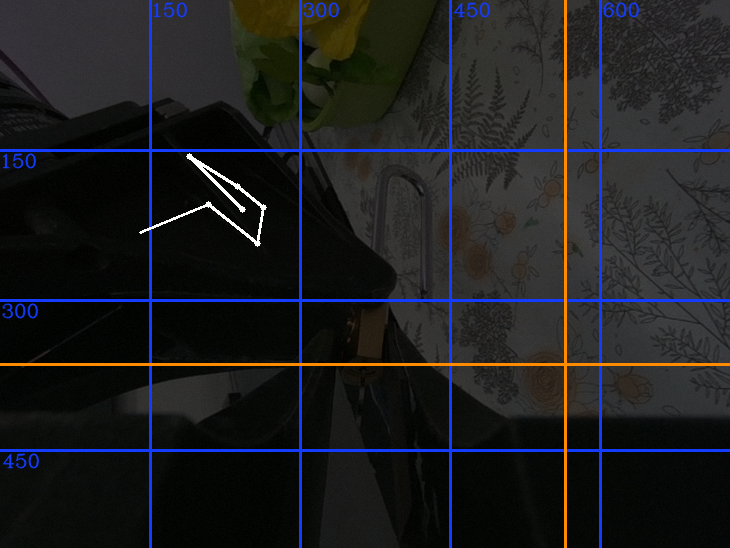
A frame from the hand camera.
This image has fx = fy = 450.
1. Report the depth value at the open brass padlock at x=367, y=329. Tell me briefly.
Depth: 132 millimeters.
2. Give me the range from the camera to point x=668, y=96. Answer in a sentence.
That's 238 millimeters.
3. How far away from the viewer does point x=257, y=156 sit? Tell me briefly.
Depth: 144 millimeters.
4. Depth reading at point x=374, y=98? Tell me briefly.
443 millimeters or so.
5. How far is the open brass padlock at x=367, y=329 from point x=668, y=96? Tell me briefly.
About 225 millimeters.
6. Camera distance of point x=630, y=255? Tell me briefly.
Around 252 millimeters.
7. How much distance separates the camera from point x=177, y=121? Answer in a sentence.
It's 132 millimeters away.
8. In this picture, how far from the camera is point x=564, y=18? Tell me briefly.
Around 296 millimeters.
